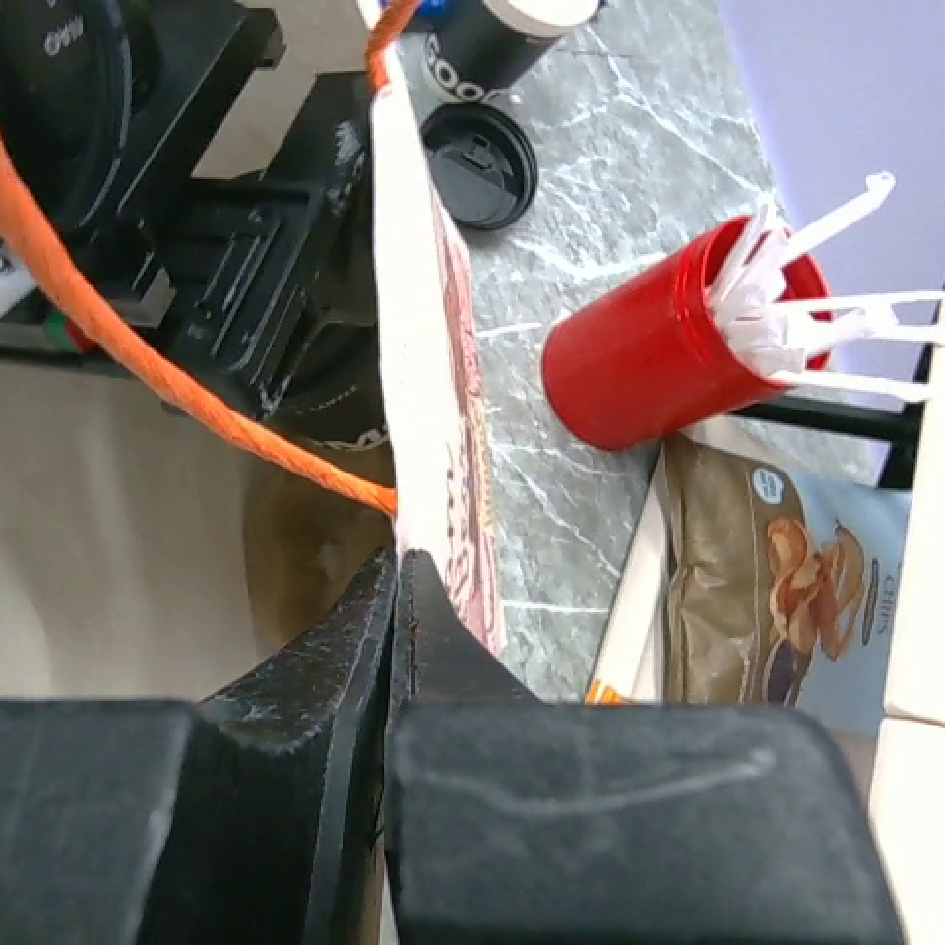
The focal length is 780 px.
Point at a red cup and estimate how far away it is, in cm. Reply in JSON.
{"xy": [638, 365], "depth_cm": 46.6}
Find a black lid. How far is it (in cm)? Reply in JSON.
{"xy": [485, 176], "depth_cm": 54.8}
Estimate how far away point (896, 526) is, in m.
0.579
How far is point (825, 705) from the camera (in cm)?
52.1
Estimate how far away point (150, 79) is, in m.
0.145
